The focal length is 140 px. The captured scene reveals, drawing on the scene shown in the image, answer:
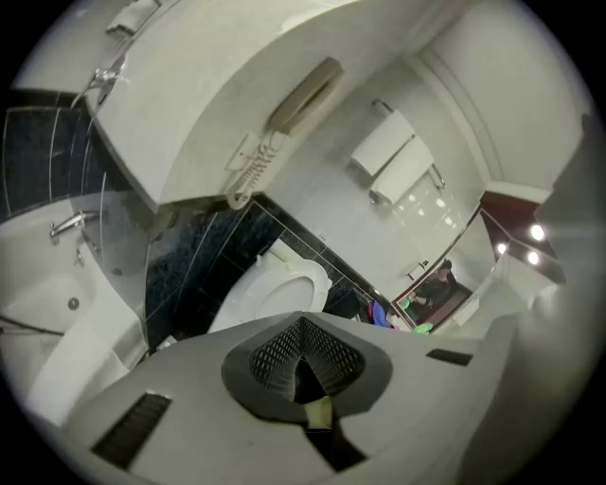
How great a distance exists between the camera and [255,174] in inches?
12.67

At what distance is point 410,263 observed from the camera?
818 millimetres

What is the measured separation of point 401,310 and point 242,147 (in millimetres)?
1296

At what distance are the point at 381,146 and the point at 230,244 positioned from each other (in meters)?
0.942

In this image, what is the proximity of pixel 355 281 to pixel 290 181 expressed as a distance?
72.0 centimetres

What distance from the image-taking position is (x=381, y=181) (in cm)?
59.1

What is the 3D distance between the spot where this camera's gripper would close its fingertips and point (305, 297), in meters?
0.565

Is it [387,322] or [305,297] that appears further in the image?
[387,322]

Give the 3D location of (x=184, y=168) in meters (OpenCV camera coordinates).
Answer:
(-0.178, -0.107, 0.170)

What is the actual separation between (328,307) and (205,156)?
3.413 ft

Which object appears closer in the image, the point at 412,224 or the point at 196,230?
the point at 196,230

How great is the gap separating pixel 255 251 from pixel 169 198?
64.9cm

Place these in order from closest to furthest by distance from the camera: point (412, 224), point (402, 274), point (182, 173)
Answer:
point (182, 173) → point (412, 224) → point (402, 274)

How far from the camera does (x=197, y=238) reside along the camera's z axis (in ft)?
1.278

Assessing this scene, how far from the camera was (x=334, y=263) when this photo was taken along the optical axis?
82.7cm

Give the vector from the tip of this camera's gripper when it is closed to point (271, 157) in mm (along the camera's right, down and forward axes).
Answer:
(-78, -246, 201)

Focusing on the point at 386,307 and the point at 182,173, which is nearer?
the point at 182,173

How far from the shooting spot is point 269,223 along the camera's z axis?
0.757 meters

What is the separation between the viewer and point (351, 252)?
80.1 cm

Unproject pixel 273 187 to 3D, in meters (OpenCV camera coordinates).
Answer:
(-0.138, -0.259, 0.693)

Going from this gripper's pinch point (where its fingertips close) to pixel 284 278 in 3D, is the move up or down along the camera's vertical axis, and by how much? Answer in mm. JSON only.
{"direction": "down", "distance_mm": 113}

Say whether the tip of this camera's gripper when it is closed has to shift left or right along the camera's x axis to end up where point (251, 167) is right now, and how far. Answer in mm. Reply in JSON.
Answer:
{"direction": "left", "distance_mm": 126}

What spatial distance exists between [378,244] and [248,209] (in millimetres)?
762

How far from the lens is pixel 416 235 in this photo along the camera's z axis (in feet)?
2.468

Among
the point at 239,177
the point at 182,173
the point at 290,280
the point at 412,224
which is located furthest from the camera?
the point at 412,224

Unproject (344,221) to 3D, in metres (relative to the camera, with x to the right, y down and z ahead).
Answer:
(0.233, -0.091, 0.740)

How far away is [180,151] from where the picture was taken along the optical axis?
0.142 meters
